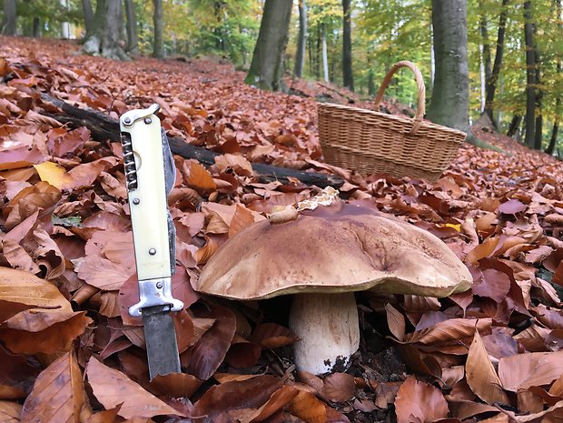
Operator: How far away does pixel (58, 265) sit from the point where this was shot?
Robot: 39.9 centimeters
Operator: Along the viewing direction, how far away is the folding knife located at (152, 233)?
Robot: 35.1 centimeters
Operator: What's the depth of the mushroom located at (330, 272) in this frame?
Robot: 35.9 centimeters
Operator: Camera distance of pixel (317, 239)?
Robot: 37.4 centimeters
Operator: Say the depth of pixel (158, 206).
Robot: 35.0 centimeters
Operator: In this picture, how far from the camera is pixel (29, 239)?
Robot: 41.4 centimeters
